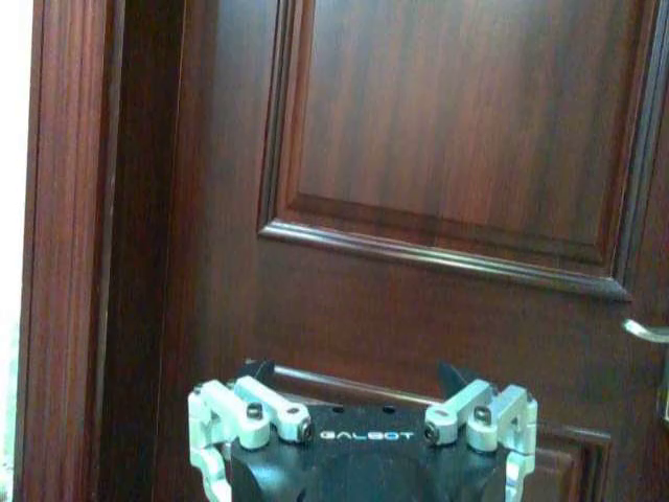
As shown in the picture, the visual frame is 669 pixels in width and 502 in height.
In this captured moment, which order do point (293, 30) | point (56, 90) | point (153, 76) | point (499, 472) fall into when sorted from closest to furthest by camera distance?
point (499, 472)
point (56, 90)
point (153, 76)
point (293, 30)

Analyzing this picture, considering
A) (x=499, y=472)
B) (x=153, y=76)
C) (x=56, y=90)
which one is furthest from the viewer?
(x=153, y=76)

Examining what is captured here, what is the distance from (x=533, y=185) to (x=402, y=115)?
164mm

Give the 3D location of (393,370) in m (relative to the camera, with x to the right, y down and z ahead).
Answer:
(0.066, 0.109, 0.419)

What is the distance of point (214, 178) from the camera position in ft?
1.383

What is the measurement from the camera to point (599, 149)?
0.389 m

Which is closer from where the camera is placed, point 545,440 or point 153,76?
point 153,76

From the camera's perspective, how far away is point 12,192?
1.162ft

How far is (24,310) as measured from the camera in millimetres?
334

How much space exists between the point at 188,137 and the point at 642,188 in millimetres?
534

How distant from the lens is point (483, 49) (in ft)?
1.293

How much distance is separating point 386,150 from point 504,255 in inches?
6.64

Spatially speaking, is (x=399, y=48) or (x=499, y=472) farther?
(x=399, y=48)

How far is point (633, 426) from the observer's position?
39.8 cm

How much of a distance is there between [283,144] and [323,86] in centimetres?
7.1

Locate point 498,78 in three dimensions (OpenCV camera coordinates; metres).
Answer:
(0.183, -0.151, 0.394)

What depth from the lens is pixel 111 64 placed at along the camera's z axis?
1.051 ft

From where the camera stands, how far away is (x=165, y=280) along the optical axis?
0.423 meters

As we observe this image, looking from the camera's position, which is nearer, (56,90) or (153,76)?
(56,90)

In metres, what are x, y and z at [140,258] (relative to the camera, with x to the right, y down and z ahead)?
(-0.221, 0.005, 0.375)

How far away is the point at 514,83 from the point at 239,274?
36.9 cm

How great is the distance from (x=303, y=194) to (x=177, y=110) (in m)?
0.171

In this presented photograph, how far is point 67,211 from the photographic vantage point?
0.323 metres
